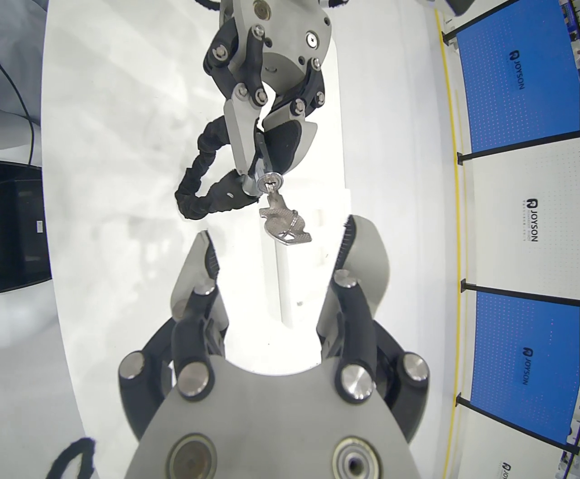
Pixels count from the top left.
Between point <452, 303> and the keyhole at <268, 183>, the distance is 301 centimeters.
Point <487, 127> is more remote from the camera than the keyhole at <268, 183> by 207 centimeters.
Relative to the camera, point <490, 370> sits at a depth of 222 centimeters.
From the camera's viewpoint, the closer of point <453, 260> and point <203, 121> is point <203, 121>.
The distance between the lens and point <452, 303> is 233 centimeters.
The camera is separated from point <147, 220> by 36 centimeters.
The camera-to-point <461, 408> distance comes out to 250 centimeters.
